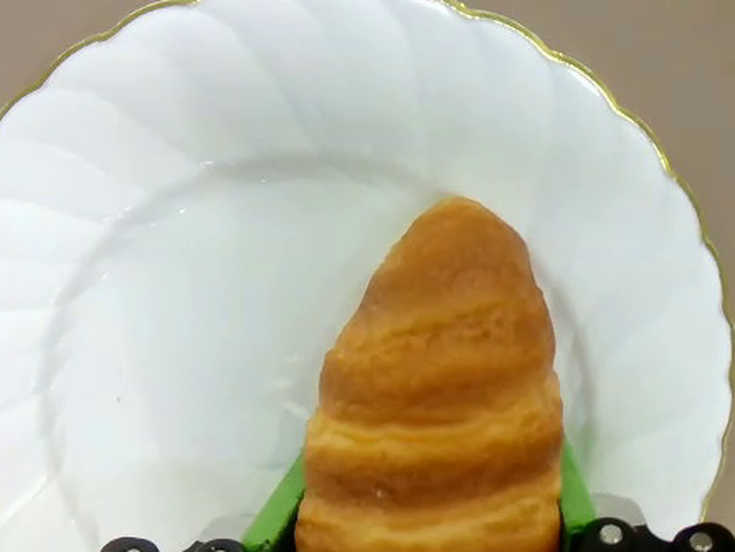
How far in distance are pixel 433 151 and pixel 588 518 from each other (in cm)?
8.4

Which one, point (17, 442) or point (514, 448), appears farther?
point (17, 442)

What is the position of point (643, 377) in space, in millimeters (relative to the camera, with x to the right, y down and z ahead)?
(69, 25, 137)

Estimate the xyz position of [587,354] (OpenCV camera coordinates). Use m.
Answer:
(0.054, 0.019, 0.138)

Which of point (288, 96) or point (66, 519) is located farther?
point (66, 519)

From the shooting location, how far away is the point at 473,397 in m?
0.110

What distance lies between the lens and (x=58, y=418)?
5.53 inches

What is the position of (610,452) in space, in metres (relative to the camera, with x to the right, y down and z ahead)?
(0.064, 0.046, 0.143)

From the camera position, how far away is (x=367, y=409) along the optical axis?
11.5cm

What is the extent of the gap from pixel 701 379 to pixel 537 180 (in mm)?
68

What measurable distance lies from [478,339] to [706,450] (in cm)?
8.4

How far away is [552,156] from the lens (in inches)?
4.94

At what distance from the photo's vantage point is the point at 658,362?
136 millimetres

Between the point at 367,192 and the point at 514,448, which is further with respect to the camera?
the point at 367,192

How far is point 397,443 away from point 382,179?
57mm

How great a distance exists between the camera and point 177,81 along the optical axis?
0.395ft

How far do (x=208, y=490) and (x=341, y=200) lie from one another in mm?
83

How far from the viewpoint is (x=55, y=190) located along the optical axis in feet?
0.412

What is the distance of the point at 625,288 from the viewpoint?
0.132m

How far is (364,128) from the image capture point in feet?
0.413

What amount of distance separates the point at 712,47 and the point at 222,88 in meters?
0.125
